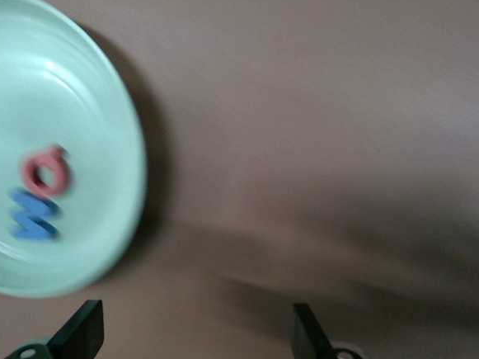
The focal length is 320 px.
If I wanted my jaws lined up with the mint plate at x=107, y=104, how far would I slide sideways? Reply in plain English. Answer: I need to move sideways to line up with the mint plate at x=107, y=104, and the move is 61 mm to the left.
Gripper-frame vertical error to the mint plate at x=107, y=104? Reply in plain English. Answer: The up/down move of the end effector in its own frame that lines it up with the mint plate at x=107, y=104 is 118 mm up.
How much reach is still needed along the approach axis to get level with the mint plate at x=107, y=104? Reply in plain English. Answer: In the gripper's forward direction, the gap from the tips to the mint plate at x=107, y=104 measures 53 mm.
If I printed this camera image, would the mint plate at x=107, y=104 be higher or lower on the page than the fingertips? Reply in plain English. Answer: In the camera image, the mint plate at x=107, y=104 appears higher than the fingertips.
